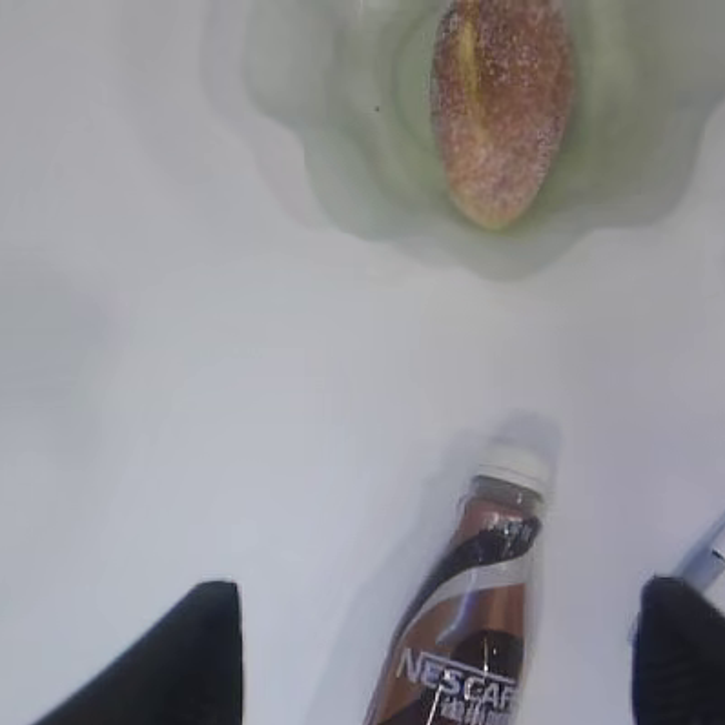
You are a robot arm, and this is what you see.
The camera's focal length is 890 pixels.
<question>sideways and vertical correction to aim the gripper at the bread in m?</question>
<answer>Right: 0.029 m; up: 0.075 m.</answer>
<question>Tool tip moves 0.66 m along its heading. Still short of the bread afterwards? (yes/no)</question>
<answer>No.</answer>
